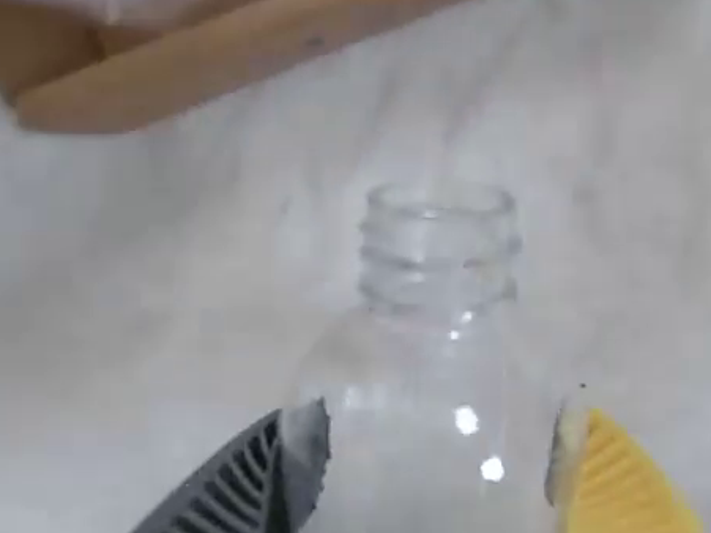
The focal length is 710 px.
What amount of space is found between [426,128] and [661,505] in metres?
0.10

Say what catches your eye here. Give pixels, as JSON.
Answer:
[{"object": "clear bottle", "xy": [432, 339]}]

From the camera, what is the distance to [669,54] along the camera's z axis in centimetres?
17.2

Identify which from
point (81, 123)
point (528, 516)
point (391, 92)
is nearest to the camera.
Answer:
point (528, 516)

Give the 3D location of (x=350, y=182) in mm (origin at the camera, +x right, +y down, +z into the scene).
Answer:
(-1, -21, 177)

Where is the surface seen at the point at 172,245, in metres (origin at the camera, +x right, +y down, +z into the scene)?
(-0.045, -0.005, 0.181)

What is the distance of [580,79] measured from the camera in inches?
6.83

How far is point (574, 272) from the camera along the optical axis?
0.18 m

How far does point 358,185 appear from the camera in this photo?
177 millimetres

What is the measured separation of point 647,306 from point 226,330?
10.9 cm

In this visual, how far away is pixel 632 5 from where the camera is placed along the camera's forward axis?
171mm

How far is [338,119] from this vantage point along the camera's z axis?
17.5 centimetres

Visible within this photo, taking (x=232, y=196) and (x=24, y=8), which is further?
(x=232, y=196)

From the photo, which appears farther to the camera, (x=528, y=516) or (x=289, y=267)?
(x=289, y=267)

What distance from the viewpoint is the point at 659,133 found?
0.574 feet

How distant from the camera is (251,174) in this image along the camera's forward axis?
0.18 m

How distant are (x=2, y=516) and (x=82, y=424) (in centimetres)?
3.3

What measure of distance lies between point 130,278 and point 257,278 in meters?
0.03
